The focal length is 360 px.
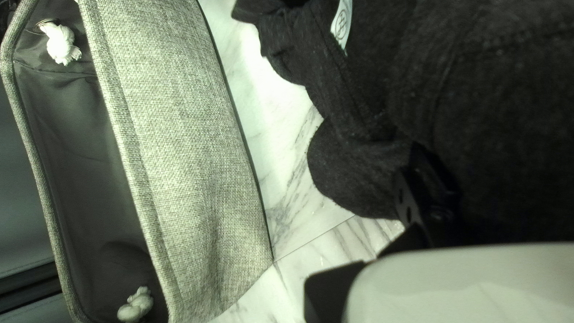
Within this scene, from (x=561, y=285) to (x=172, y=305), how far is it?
0.825ft

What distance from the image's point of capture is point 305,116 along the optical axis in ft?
0.992

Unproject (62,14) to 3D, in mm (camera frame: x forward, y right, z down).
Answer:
(370, -221, -144)

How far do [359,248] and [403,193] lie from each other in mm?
158

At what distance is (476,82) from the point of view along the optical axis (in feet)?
0.338

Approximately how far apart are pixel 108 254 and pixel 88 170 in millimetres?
103

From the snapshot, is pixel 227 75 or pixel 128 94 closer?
pixel 128 94

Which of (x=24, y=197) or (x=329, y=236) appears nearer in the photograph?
(x=329, y=236)

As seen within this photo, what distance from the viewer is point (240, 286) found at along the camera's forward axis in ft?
1.125

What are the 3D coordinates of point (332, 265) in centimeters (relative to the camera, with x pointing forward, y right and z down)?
(30.4, 3.9, 8.8)

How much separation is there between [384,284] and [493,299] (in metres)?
0.020

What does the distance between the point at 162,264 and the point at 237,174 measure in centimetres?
9.5

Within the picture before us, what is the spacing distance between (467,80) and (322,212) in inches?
8.31

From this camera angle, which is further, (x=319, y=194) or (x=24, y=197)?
(x=24, y=197)

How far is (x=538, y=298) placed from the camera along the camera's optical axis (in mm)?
64

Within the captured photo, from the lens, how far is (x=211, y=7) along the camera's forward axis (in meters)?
0.356

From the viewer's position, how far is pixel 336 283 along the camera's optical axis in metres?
0.096

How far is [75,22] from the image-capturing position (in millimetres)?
387

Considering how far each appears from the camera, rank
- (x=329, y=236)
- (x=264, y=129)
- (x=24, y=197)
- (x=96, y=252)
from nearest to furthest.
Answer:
1. (x=329, y=236)
2. (x=264, y=129)
3. (x=96, y=252)
4. (x=24, y=197)

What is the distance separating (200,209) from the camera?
289 millimetres

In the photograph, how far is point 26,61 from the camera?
15.84 inches

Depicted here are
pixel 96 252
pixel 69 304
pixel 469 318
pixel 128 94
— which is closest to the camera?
pixel 469 318

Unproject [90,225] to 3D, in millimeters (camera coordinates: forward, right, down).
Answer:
(426, -227, 74)
